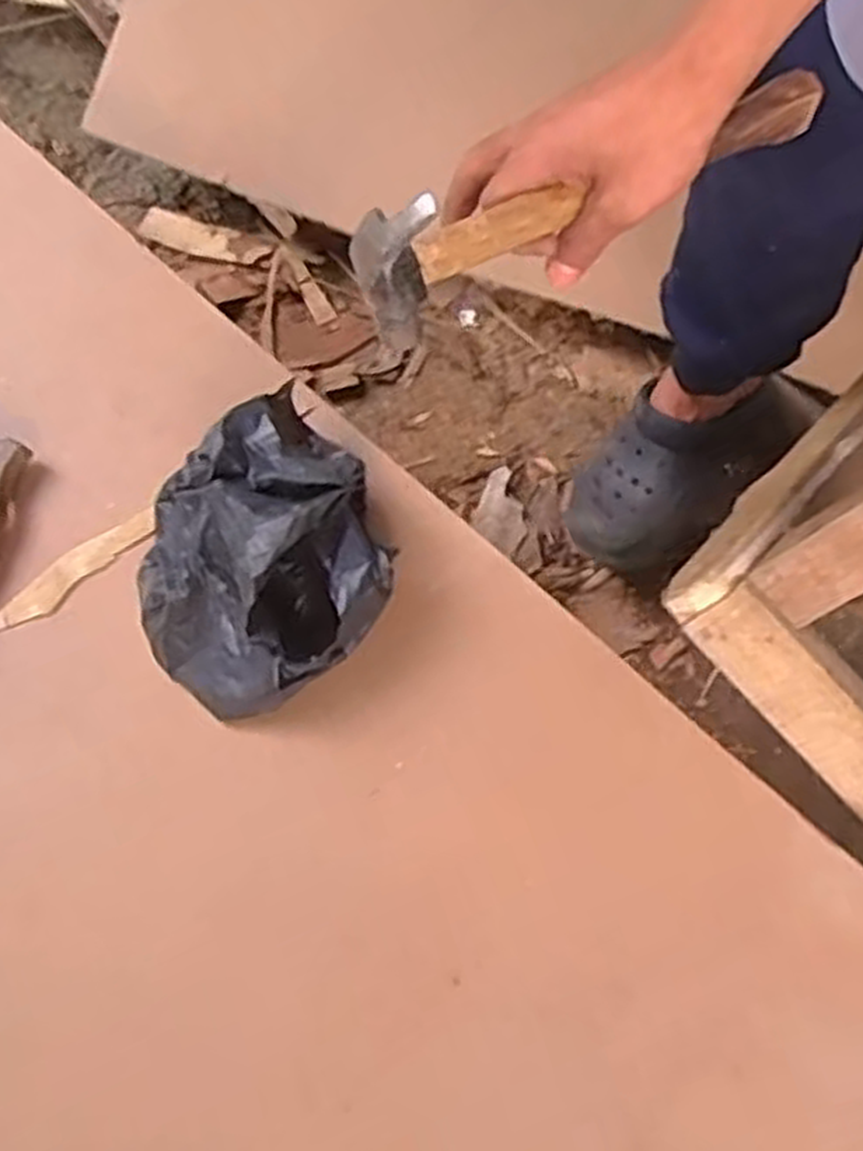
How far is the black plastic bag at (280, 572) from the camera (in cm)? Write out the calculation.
Edge pixels: (153, 656), (364, 464)
Real size across the line of sight ≈ 18.8 cm
Size in pixels = √((364 - 153)² + (656 - 464)²) = 285 px
Focal length ≈ 970 px
Distance from the camera = focal length × real size / size in pixels = 970 × 18.8 / 285 = 64.0 cm
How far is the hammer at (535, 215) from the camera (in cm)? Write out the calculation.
Edge pixels: (373, 323), (813, 75)
Real size across the line of sight ≈ 24.4 cm
Size in pixels = √((813 - 373)² + (323 - 75)²) = 505 px
Distance from the camera = focal length × real size / size in pixels = 970 × 24.4 / 505 = 46.9 cm
